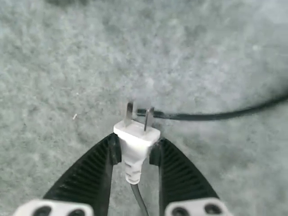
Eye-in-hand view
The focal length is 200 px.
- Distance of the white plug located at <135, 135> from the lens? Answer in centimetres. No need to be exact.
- 11 centimetres
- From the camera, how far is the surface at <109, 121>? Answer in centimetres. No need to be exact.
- 12 centimetres
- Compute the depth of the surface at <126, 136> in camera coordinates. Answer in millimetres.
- 112 millimetres
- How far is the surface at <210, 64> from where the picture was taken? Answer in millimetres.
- 106 millimetres
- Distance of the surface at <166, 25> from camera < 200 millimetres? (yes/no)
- yes
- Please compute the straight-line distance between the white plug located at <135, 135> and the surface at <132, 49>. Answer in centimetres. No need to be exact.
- 5 centimetres
